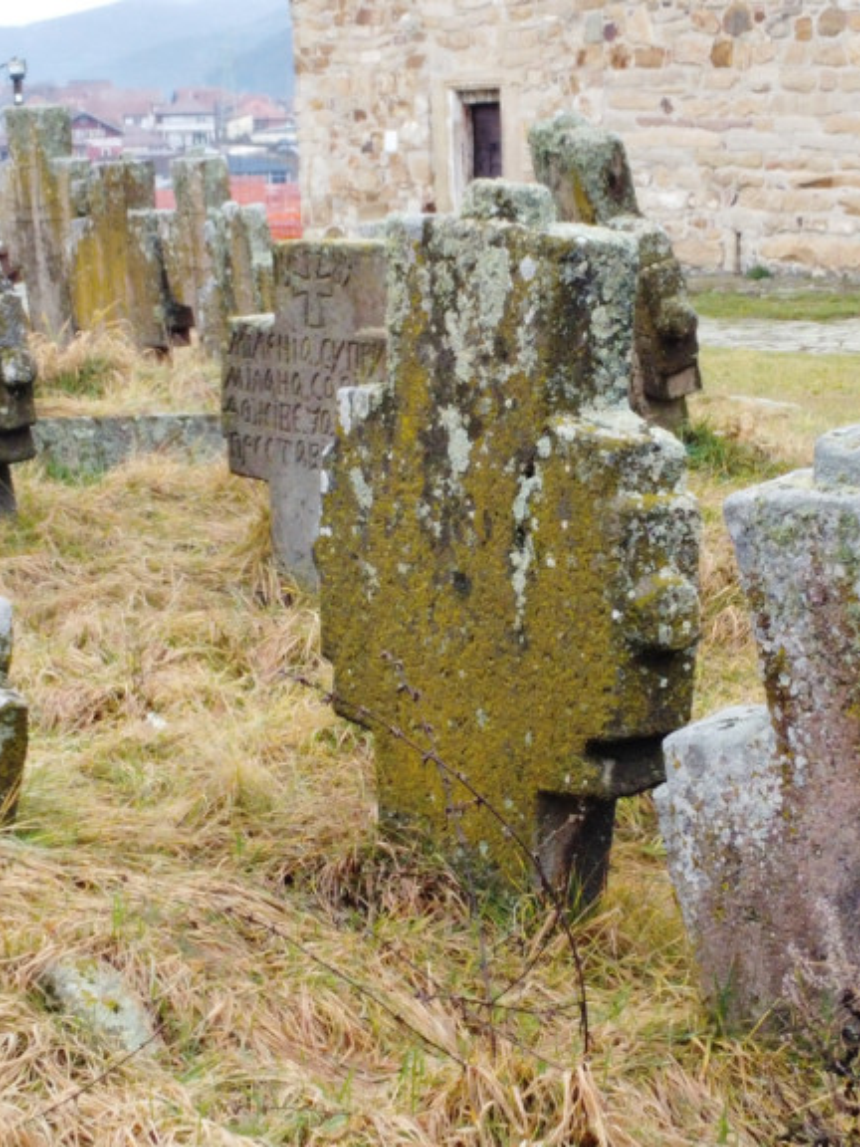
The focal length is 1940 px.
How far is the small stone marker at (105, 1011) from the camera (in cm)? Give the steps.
Edge pixels: (44, 969), (157, 1044)
Actual size across the line of sight ≈ 23.9 cm
Size in pixels = √((157 − 44)² + (1044 − 969)²) = 136 px
Distance = focal length × actual size ÷ size in pixels = 1940 × 23.9 ÷ 136 = 340.9 cm
